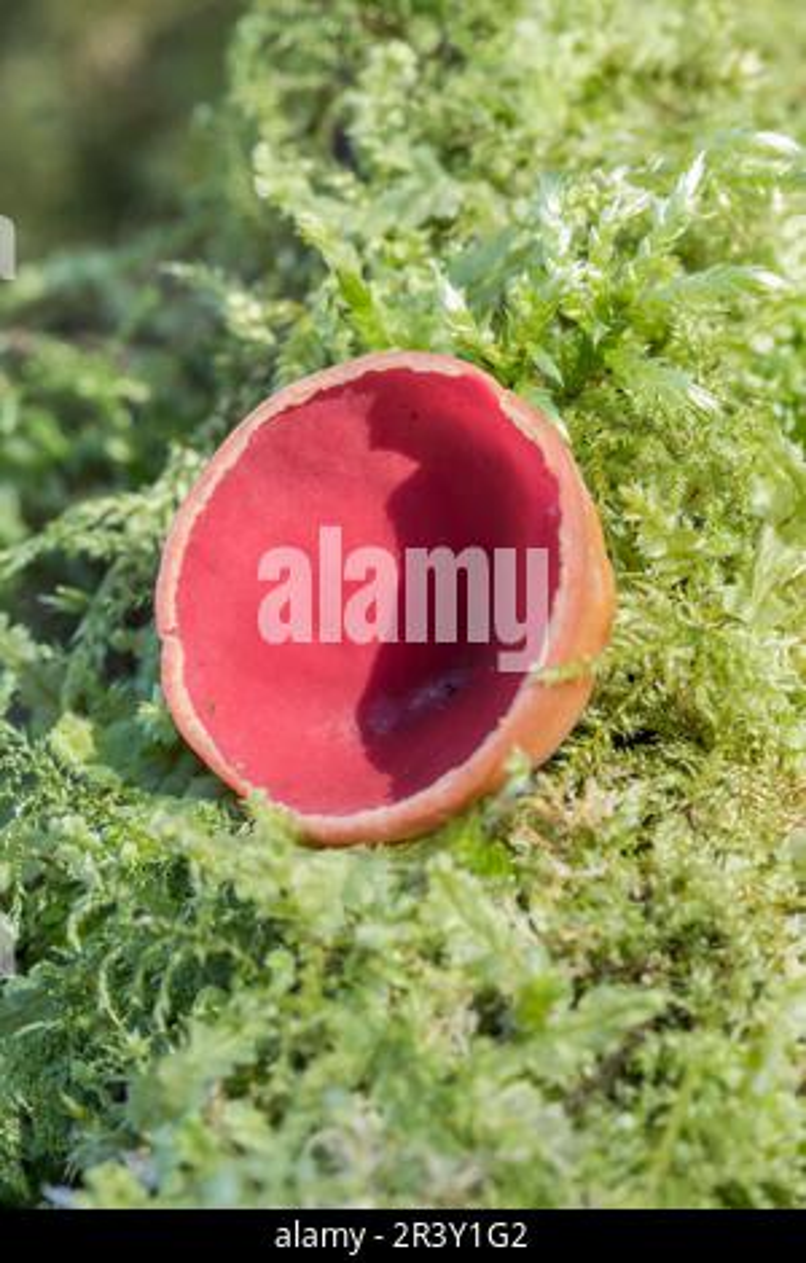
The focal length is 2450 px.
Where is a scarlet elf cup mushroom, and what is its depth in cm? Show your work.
Position in the image: (345, 589)
Opposite edges: (280, 804), (490, 380)
Size in the image = √((490 − 280)² + (804 − 380)²) = 473 px
Actual size ≈ 3.8 cm
Depth = focal length × actual size ÷ size in the image = 2450 × 3.8 ÷ 473 = 19.7 cm
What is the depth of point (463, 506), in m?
0.199
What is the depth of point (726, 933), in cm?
17.9
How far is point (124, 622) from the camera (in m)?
0.232
